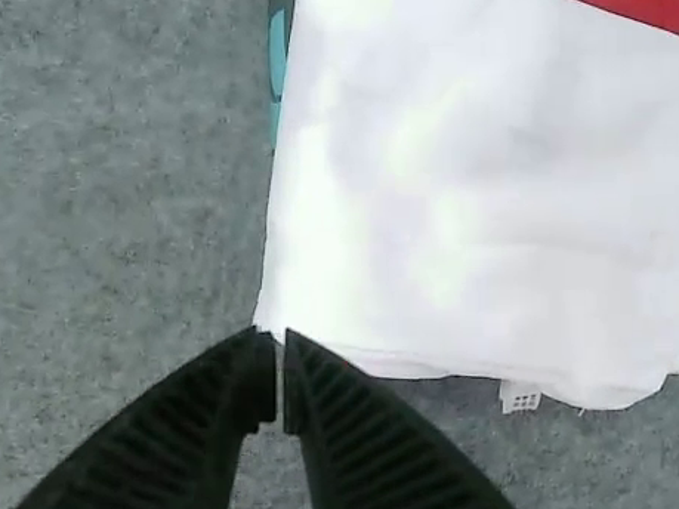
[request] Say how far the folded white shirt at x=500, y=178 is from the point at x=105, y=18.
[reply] 15.7 cm
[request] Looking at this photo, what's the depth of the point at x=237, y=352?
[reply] 12.2 cm
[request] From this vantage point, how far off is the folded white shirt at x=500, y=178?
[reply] 23.0 cm
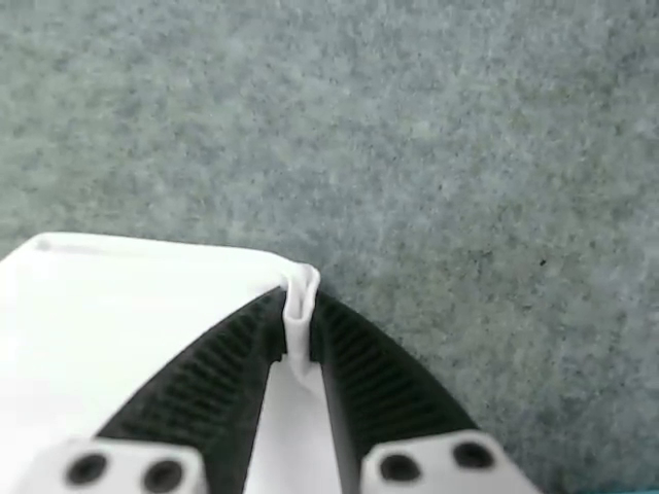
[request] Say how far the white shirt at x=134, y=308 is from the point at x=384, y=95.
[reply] 8.7 cm
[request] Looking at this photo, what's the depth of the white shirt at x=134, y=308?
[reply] 12.1 cm
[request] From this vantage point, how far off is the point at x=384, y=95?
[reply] 12.8 cm
